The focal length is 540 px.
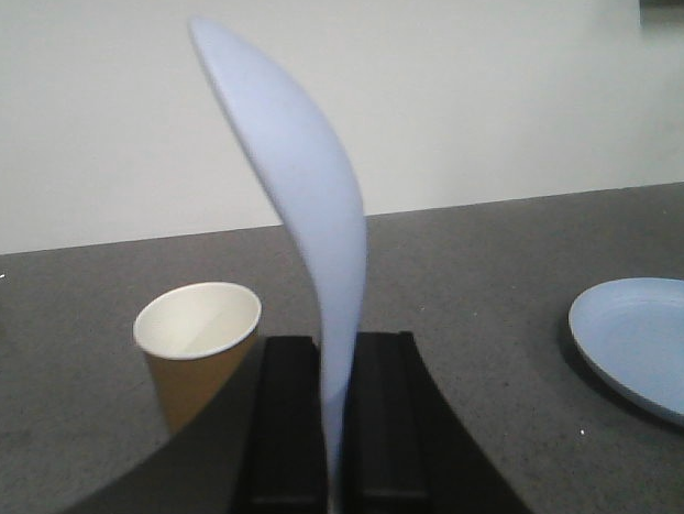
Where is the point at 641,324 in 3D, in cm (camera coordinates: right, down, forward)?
(29.9, 6.7, 55.4)

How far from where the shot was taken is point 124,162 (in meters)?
0.750

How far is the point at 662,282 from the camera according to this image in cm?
59.7

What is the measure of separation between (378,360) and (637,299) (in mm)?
574

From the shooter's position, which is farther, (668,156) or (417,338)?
(668,156)

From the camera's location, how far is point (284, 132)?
89mm

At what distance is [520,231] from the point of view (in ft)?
2.572

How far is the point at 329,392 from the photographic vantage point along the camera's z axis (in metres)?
0.095

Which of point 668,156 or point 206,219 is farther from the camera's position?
point 668,156

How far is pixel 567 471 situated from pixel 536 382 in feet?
0.323

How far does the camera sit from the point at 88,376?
527 mm

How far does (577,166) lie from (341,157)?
0.884 meters

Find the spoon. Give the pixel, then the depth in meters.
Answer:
(302,192), 0.088 meters

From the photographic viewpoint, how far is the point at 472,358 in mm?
538

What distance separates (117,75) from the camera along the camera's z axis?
2.294 ft

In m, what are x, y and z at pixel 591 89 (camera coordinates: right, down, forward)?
(0.380, -0.255, 0.828)

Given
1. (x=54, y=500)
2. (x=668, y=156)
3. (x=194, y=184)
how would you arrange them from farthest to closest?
(x=668, y=156) > (x=194, y=184) > (x=54, y=500)

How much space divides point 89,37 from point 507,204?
64.9cm
